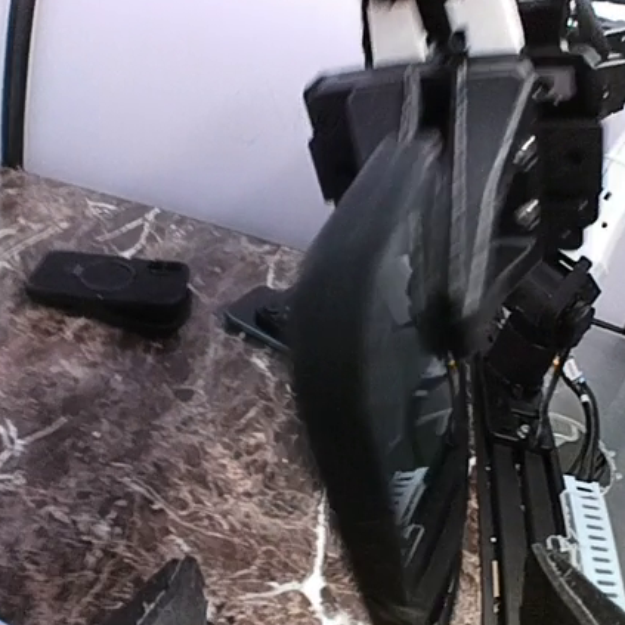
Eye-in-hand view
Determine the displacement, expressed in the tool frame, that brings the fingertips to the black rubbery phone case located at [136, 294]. 19.2 centimetres left / 6.5 centimetres down / 32.3 centimetres forward.
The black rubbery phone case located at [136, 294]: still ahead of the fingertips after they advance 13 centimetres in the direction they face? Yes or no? yes
